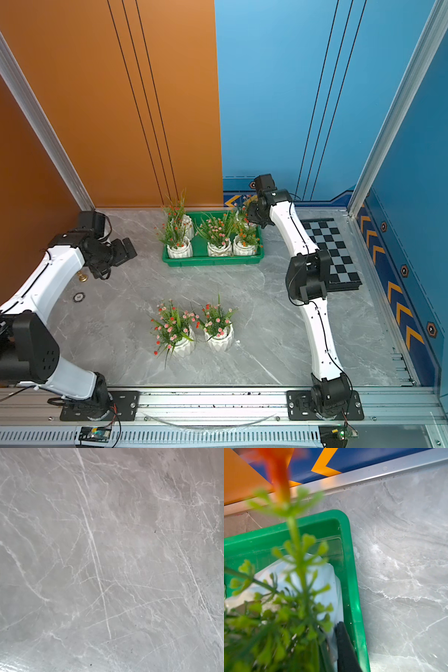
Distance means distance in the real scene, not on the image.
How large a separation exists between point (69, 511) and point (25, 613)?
0.092m

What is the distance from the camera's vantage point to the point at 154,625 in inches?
9.54

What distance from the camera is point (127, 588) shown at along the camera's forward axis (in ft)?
0.780

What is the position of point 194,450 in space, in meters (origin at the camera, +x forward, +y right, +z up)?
(0.234, 0.084, 0.104)

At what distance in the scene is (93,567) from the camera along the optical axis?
0.769ft

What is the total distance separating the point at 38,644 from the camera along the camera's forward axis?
235 millimetres

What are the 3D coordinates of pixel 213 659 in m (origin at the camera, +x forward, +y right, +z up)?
(0.249, 0.112, -0.103)

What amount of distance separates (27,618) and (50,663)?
0.044 meters

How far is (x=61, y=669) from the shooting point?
0.238 meters

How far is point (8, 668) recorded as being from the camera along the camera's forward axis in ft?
0.771

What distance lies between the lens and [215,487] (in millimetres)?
237

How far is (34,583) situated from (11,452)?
0.104m

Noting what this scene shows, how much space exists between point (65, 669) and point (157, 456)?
0.207 meters

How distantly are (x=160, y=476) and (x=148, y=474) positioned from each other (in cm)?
1.2

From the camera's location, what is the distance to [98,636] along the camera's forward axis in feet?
0.784

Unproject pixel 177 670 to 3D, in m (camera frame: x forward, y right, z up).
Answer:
(0.247, 0.070, -0.110)

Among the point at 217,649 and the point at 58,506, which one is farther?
the point at 217,649

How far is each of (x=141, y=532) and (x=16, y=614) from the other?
0.129m

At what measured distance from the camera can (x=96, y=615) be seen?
23.7cm
